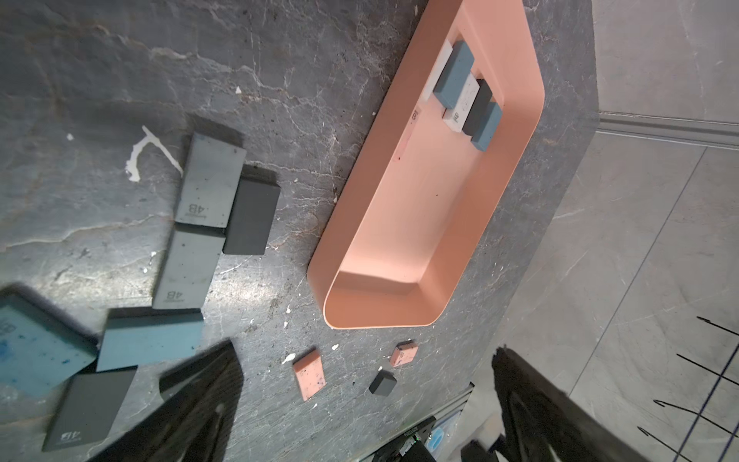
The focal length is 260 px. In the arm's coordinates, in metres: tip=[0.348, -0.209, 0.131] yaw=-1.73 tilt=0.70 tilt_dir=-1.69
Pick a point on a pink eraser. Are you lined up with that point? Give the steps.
Pink eraser: at (309, 368)
Spot straight below the gripper: (264, 248)
Error right in the image: about 0.020 m
Error up in the image: about -0.130 m
Image right, in the arm's axes = (cos(yaw), sin(yaw)) = (cos(-1.73), sin(-1.73)) = (-0.159, -0.987)
Image up, in the arm's axes = (-sin(yaw), cos(yaw)) = (0.987, -0.159)
Move = error right * image right + error up * image up = 0.020 * (-0.159, -0.987) + (-0.130) * (0.987, -0.159) = (-0.131, 0.001) m
Target = tip + move = (0.348, -0.209) + (-0.131, 0.001) = (0.217, -0.208) m
Length of the move = sqrt((-0.131)^2 + 0.001^2) = 0.131 m
Lined up (within 0.02 m)? 0.131 >= 0.02, so no
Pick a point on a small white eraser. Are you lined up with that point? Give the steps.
Small white eraser: at (455, 116)
Spot straight below the gripper: (264, 248)
Error right in the image: about 0.185 m
Error up in the image: about 0.065 m
Image right, in the arm's axes = (cos(yaw), sin(yaw)) = (cos(-1.73), sin(-1.73)) = (-0.159, -0.987)
Image up, in the arm's axes = (-sin(yaw), cos(yaw)) = (0.987, -0.159)
Move = error right * image right + error up * image up = 0.185 * (-0.159, -0.987) + 0.065 * (0.987, -0.159) = (0.035, -0.193) m
Target = tip + move = (0.348, -0.209) + (0.035, -0.193) = (0.383, -0.402) m
Length of the move = sqrt(0.035^2 + (-0.193)^2) = 0.196 m
Lined up (within 0.02 m)? 0.196 >= 0.02, so no
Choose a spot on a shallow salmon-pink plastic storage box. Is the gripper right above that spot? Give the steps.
Shallow salmon-pink plastic storage box: at (424, 186)
Spot straight below the gripper: (264, 248)
Error right in the image: about 0.162 m
Error up in the image: about 0.004 m
Image right, in the arm's axes = (cos(yaw), sin(yaw)) = (cos(-1.73), sin(-1.73)) = (-0.159, -0.987)
Image up, in the arm's axes = (-sin(yaw), cos(yaw)) = (0.987, -0.159)
Move = error right * image right + error up * image up = 0.162 * (-0.159, -0.987) + 0.004 * (0.987, -0.159) = (-0.022, -0.161) m
Target = tip + move = (0.348, -0.209) + (-0.022, -0.161) = (0.326, -0.370) m
Length of the move = sqrt((-0.022)^2 + (-0.161)^2) = 0.162 m
Lined up (within 0.02 m)? 0.162 >= 0.02, so no
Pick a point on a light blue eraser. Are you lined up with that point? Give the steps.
Light blue eraser: at (447, 90)
Spot straight below the gripper: (264, 248)
Error right in the image: about 0.170 m
Error up in the image: about 0.086 m
Image right, in the arm's axes = (cos(yaw), sin(yaw)) = (cos(-1.73), sin(-1.73)) = (-0.159, -0.987)
Image up, in the arm's axes = (-sin(yaw), cos(yaw)) = (0.987, -0.159)
Move = error right * image right + error up * image up = 0.170 * (-0.159, -0.987) + 0.086 * (0.987, -0.159) = (0.058, -0.181) m
Target = tip + move = (0.348, -0.209) + (0.058, -0.181) = (0.406, -0.390) m
Length of the move = sqrt(0.058^2 + (-0.181)^2) = 0.190 m
Lined up (within 0.02 m)? 0.190 >= 0.02, so no
